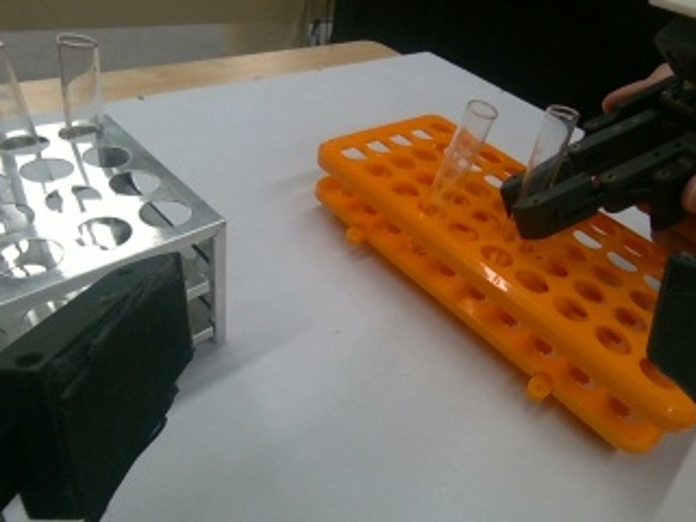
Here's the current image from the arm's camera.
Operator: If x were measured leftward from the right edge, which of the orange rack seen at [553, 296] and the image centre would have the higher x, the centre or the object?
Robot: the centre
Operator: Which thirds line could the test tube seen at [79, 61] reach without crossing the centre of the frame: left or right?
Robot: left
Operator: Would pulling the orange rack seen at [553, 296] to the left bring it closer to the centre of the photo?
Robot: yes
